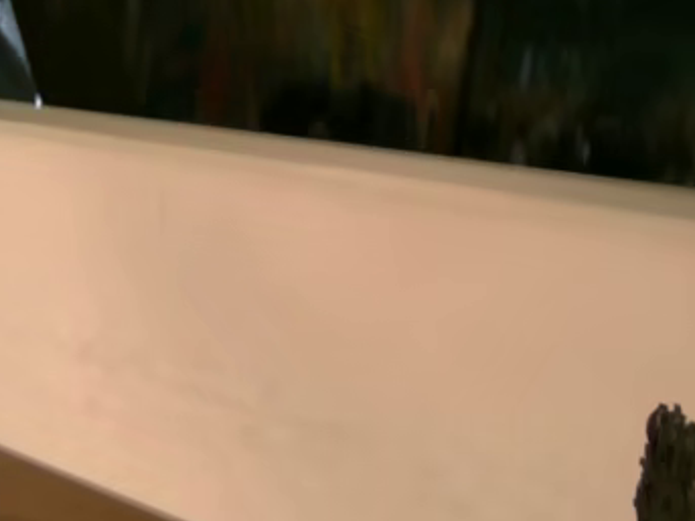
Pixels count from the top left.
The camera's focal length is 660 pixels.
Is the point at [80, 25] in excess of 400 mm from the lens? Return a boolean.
True

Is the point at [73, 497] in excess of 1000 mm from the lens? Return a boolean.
False

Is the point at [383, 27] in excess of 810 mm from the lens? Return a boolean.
False

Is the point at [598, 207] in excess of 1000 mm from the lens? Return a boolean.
False

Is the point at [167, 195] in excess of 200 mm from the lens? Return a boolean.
True

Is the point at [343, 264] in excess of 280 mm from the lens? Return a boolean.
True

